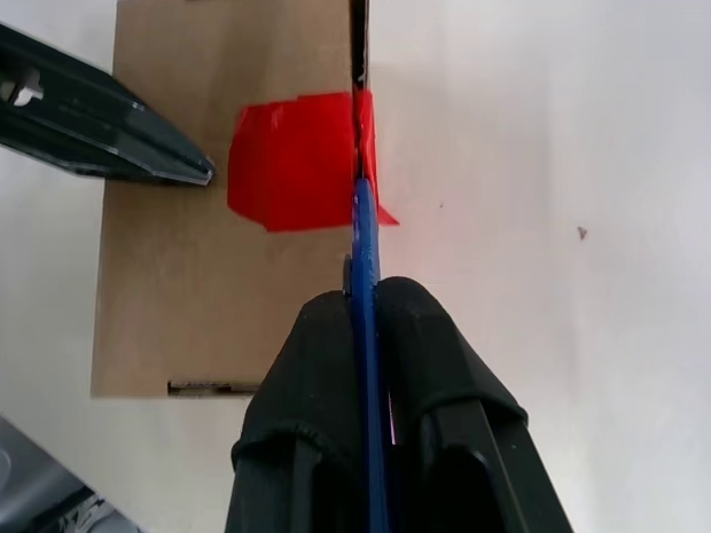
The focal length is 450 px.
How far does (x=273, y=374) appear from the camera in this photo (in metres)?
0.065

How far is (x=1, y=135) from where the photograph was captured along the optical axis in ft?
0.404

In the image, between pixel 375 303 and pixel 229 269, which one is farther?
pixel 229 269

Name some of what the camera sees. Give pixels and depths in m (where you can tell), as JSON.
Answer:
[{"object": "tape", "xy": [288, 163]}, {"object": "blue cutter", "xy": [365, 238], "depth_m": 0.100}]

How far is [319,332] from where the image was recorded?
7.0cm

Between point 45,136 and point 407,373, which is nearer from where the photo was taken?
point 407,373

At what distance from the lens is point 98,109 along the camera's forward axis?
0.125 meters

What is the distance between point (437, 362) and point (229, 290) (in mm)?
87

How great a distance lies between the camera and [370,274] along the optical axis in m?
0.090

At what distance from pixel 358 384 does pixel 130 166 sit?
0.101 meters

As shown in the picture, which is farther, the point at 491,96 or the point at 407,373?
the point at 491,96

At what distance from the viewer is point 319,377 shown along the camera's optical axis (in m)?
0.062

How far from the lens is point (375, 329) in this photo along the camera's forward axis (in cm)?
7.8

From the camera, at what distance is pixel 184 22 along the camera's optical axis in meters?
0.151

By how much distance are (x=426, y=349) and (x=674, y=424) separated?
191 mm

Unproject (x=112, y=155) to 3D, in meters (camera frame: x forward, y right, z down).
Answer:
(0.127, -0.070, -0.032)

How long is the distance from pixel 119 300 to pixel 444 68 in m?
0.186

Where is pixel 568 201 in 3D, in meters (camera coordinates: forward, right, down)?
(0.212, 0.099, -0.031)
